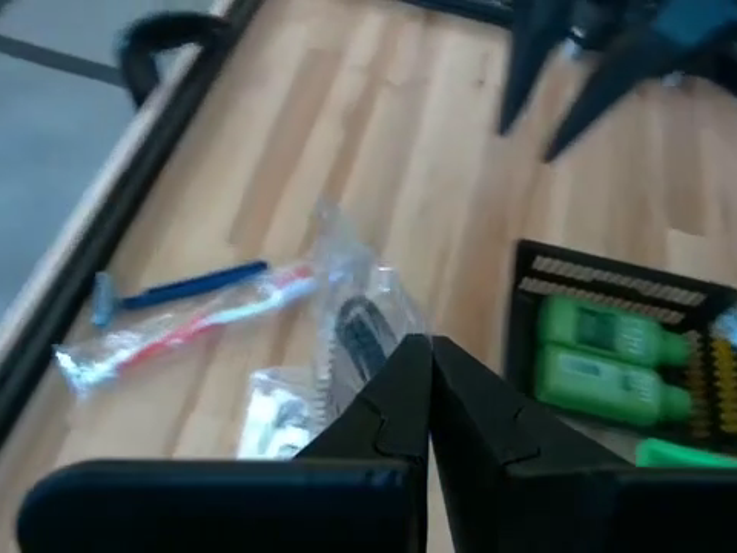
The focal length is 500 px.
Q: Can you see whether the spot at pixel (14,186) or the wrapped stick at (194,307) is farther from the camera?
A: the spot at pixel (14,186)
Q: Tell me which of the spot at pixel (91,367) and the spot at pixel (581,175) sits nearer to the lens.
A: the spot at pixel (91,367)
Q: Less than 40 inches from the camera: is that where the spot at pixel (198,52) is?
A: yes
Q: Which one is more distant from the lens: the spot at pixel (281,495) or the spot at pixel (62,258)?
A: the spot at pixel (62,258)
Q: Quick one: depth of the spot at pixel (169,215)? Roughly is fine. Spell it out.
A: fifteen inches
